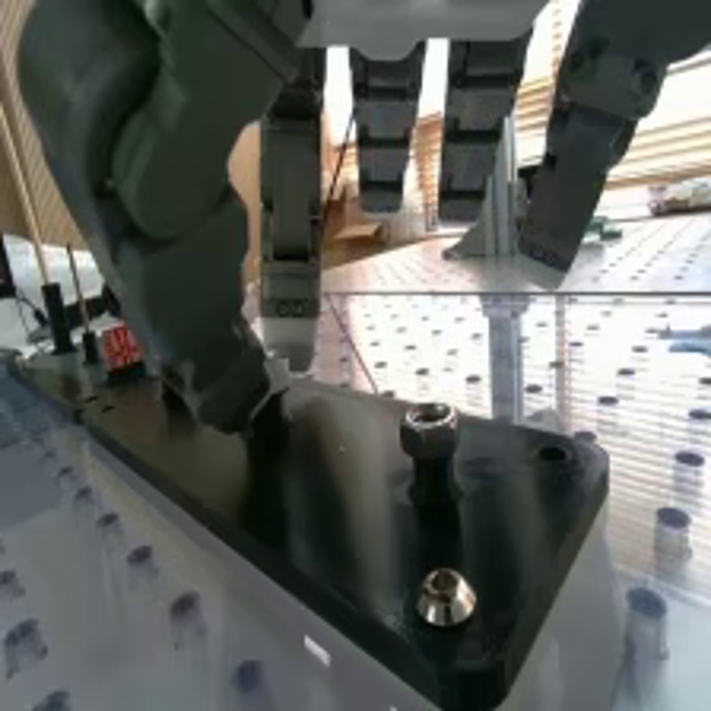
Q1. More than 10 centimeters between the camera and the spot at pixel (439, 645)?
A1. no

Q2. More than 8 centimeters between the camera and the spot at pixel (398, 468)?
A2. yes

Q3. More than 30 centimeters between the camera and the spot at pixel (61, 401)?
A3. no

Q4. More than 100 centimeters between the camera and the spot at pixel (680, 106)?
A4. yes

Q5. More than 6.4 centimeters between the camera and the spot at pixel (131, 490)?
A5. yes

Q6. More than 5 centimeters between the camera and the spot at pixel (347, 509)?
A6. yes

